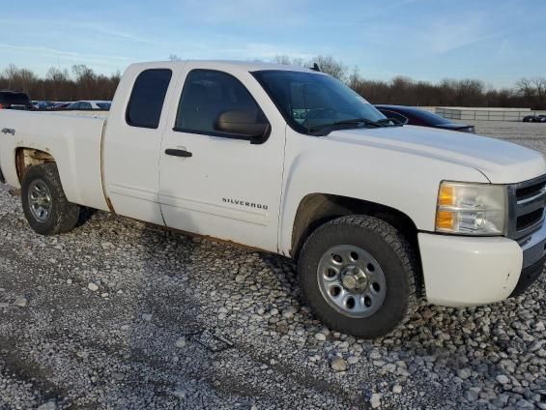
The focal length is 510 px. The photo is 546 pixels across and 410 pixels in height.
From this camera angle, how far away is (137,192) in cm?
483

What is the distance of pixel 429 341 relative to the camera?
147 inches

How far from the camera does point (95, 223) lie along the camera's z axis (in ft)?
21.7

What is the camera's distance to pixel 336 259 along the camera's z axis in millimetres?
3738

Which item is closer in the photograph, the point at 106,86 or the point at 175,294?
the point at 175,294

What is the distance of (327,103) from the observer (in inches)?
175

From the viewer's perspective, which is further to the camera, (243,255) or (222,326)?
(243,255)

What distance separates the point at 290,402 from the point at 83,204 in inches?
141

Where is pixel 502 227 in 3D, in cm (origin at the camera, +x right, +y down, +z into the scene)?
(145, 14, 325)

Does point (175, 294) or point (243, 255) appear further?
point (243, 255)

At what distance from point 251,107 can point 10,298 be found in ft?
8.49

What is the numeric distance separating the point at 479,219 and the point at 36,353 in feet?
9.96

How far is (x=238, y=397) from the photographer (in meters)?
3.01

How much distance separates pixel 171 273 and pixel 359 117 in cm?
229

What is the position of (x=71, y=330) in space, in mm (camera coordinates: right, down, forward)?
(-1486, 920, 3806)

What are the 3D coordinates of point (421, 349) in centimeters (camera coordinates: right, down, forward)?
(105, 102, 362)

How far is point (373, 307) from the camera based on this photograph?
3585mm

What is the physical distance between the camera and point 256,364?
338cm

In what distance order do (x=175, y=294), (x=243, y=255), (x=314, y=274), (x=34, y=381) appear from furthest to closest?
1. (x=243, y=255)
2. (x=175, y=294)
3. (x=314, y=274)
4. (x=34, y=381)

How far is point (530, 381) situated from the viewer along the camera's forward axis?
3236mm

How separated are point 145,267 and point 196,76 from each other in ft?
6.35

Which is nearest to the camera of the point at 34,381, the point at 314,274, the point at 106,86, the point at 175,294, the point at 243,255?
the point at 34,381

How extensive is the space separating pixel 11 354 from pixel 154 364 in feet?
3.21
